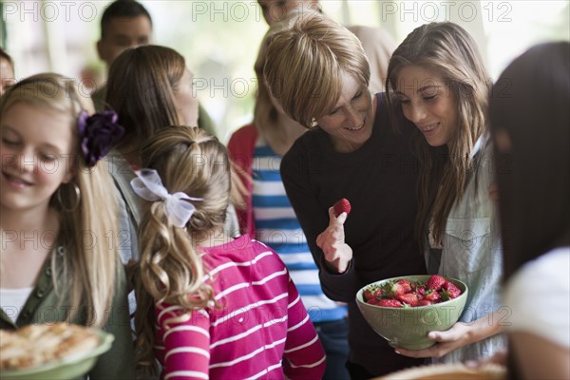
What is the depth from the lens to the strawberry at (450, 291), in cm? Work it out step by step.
Edge pixels: (444, 282), (459, 296)
Real size across the line of sight ≈ 3.6 cm
Size in pixels = √((459 - 444)² + (296 - 282)²) = 21 px
Focal length ≈ 1310 px
Distance = focal length · real size / size in pixels = 1310 · 3.6 / 21 = 224.6 cm
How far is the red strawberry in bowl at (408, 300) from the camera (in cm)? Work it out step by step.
Edge pixels: (399, 299), (418, 299)
Real size across the line of sight ≈ 3.5 cm
Size in pixels = 418 - 399 = 19 px
Distance = focal length · real size / size in pixels = 1310 · 3.5 / 19 = 241.3 cm
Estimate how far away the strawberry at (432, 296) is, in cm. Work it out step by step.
Edge pixels: (423, 297), (440, 297)
Real size across the line of sight ≈ 3.0 cm
Size in pixels = 440 - 423 = 17 px
Distance = focal length · real size / size in pixels = 1310 · 3.0 / 17 = 231.2 cm
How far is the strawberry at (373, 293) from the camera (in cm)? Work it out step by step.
Edge pixels: (362, 293), (382, 293)
Real size across the line of sight ≈ 3.5 cm
Size in pixels = 382 - 362 = 20 px
Distance = focal length · real size / size in pixels = 1310 · 3.5 / 20 = 229.2 cm
